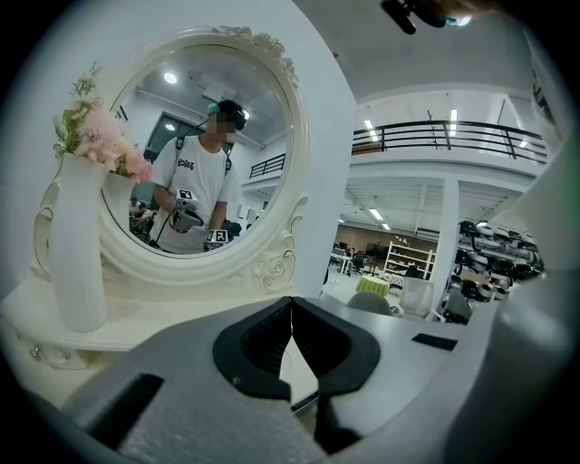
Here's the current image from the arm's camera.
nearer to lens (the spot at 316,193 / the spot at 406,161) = The spot at 316,193
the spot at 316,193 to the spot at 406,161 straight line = 240.4 centimetres
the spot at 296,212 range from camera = 40.0 centimetres
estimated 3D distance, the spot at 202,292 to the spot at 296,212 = 32.0 centimetres
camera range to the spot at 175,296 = 21.7 centimetres
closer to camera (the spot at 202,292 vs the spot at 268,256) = The spot at 202,292
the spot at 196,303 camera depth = 24.8 centimetres
